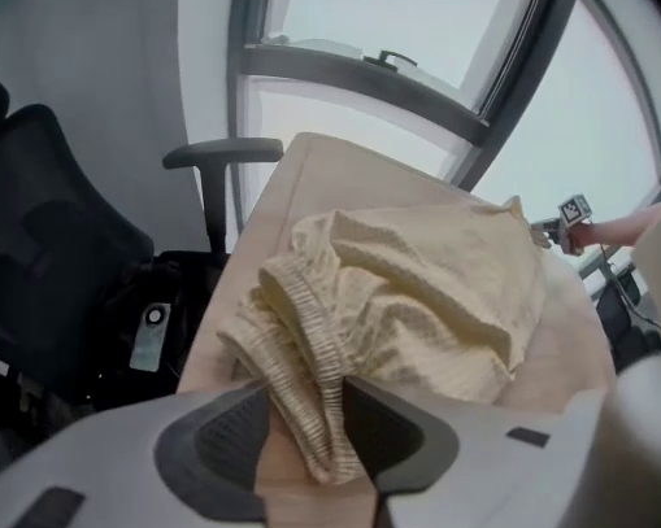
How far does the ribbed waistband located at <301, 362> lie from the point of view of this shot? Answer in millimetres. 119 millimeters
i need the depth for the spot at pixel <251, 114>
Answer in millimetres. 628 millimeters
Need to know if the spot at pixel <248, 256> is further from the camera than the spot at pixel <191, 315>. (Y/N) N
